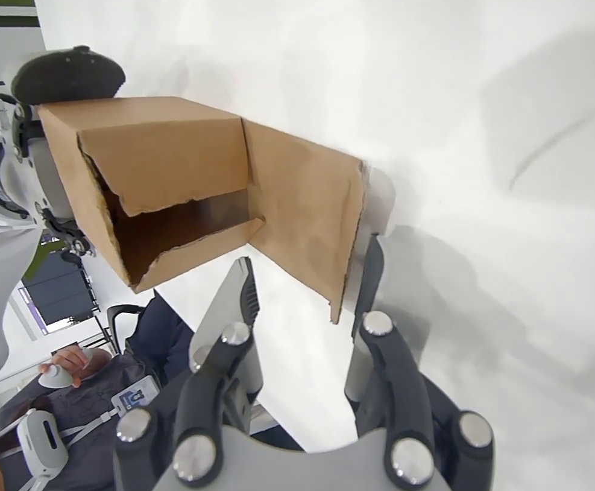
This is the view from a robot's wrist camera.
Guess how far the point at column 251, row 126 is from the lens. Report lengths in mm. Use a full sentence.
The camera sees the point at column 251, row 126 at a depth of 152 mm.
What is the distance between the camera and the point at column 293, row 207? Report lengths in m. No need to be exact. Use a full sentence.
Relative to the camera, the point at column 293, row 207 sits at a depth of 0.14 m.
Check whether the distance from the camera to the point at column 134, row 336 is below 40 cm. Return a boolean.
false
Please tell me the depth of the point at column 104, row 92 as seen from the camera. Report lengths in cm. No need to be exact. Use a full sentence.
From the lens, the point at column 104, row 92 is about 17 cm away.
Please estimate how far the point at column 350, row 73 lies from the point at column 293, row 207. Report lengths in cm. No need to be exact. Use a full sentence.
The segment joining the point at column 350, row 73 and the point at column 293, row 207 has a length of 6 cm.
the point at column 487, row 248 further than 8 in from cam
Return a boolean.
false
